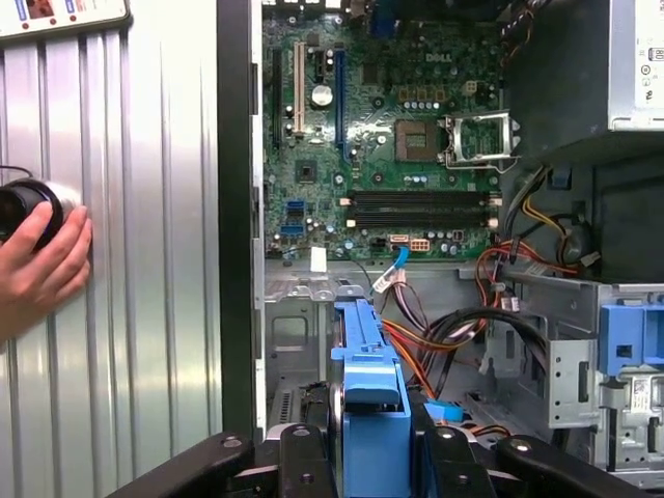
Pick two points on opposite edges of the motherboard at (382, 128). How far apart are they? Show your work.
Physical span ≈ 22.3 cm
Endpoints: (382, 36), (382, 257)
Apparent span = 257 - 36 = 221 px
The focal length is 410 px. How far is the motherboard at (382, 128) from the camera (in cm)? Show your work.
Distance = focal length · physical span / apparent span = 410 · 22.3 / 221 = 41.4 cm
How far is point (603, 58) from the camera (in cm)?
28.1
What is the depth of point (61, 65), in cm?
41.2
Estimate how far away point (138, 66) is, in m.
0.414
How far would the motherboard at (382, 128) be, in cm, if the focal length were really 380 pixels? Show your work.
Distance = focal length · physical span / apparent span = 380 · 22.3 / 221 = 38.3 cm
